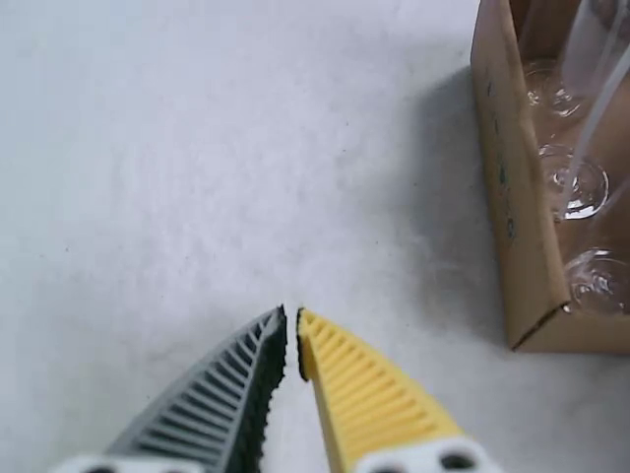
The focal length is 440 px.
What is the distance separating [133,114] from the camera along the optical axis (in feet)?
0.780

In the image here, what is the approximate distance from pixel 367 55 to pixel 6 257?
20.4 centimetres

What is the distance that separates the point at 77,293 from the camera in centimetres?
19.3

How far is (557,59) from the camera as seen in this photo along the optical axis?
8.15 inches

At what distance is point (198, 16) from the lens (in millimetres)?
270

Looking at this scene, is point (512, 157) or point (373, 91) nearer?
point (512, 157)

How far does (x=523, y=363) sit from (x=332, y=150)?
0.122m

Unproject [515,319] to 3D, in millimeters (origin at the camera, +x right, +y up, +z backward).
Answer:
(69, -28, -154)

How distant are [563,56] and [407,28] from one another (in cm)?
8.3

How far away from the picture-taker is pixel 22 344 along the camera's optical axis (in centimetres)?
18.5

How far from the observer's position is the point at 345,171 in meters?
0.208

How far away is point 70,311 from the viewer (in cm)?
18.9

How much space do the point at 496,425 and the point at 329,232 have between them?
0.097 metres

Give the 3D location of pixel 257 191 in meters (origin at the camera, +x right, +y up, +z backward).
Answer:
(-0.028, 0.021, -0.208)

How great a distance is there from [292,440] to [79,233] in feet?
0.443

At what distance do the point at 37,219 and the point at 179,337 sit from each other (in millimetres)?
98

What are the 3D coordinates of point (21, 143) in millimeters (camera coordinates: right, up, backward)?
(-157, 50, -237)

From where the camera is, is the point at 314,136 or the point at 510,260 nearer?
the point at 510,260

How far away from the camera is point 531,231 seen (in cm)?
13.5

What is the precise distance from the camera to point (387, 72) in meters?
0.233
